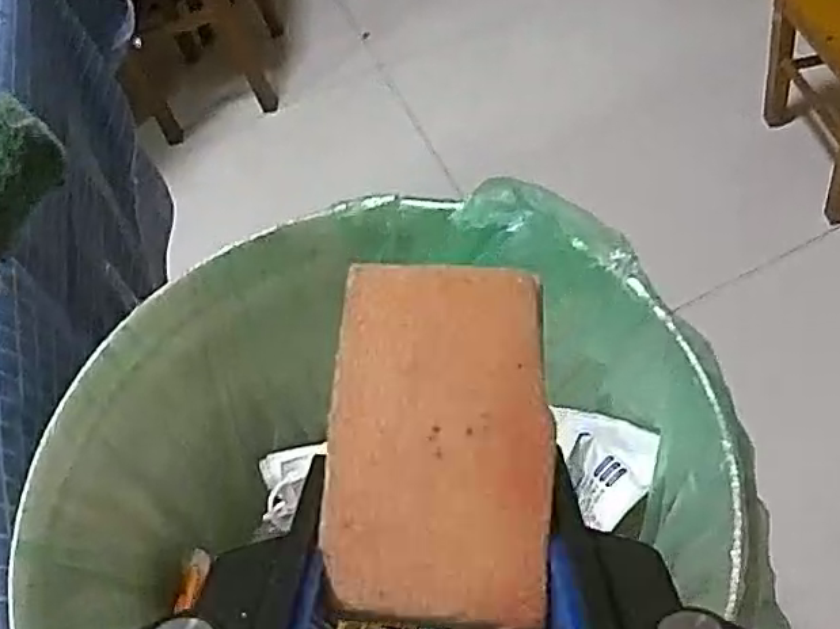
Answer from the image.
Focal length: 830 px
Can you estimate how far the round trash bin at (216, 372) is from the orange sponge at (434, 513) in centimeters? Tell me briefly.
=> Straight-line distance, the orange sponge at (434, 513) to the round trash bin at (216, 372): 24.5 centimetres.
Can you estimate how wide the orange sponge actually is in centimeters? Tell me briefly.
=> From the image, the width of the orange sponge is estimated at 2.7 centimetres.
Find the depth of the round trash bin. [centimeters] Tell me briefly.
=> In this image, the depth of the round trash bin is roughly 32.3 centimetres.
